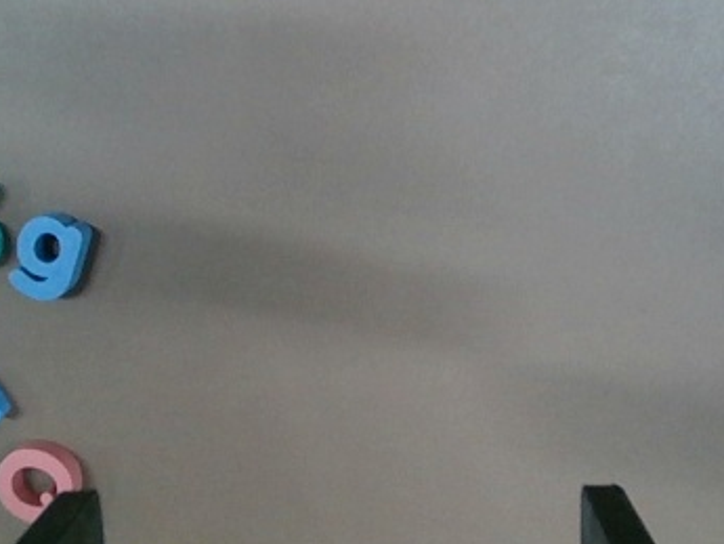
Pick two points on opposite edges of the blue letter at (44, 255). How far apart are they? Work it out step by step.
True size ≈ 2.6 cm
Edge pixels: (17, 247), (83, 267)
Apparent size = sqrt((83 - 17)^2 + (267 - 247)^2) = 69 px
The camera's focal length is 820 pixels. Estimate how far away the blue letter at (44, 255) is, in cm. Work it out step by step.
Distance from the camera = focal length * true size / apparent size = 820 * 2.6 / 69 = 30.9 cm
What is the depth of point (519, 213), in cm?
28.9
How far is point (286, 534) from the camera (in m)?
0.322
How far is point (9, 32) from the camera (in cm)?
29.3
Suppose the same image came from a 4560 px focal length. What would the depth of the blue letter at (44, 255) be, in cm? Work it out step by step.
Distance from the camera = focal length * true size / apparent size = 4560 * 2.6 / 69 = 171.8 cm
